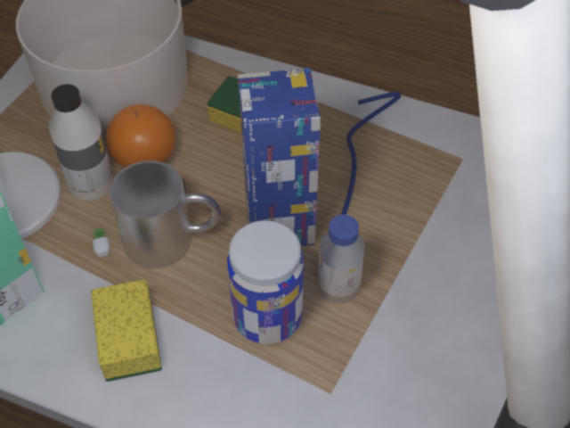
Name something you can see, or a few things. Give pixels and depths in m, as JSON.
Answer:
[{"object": "sponge", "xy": [126, 331], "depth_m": 0.861}, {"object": "plug", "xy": [101, 242], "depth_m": 0.960}]

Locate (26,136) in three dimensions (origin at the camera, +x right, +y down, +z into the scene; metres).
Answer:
(-0.326, -0.097, 1.074)

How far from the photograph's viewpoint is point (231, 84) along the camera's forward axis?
1082mm

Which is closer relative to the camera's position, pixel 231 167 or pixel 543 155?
pixel 543 155

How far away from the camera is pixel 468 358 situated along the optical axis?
88.7cm

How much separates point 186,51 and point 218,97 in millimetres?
136

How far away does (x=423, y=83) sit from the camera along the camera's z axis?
2188 mm

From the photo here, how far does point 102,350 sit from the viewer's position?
84.7 centimetres

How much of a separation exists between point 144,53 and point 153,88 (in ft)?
0.460

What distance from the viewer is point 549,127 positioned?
0.419 metres

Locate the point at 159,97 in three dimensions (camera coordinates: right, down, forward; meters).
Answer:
(-0.155, -0.144, 1.057)

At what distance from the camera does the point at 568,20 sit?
0.386 meters

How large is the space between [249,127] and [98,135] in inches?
9.03

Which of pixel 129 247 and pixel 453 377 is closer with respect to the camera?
pixel 453 377

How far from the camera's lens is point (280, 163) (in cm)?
85.0

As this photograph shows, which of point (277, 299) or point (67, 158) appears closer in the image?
point (277, 299)

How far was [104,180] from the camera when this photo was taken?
1.001 meters

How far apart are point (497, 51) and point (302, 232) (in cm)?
57.1
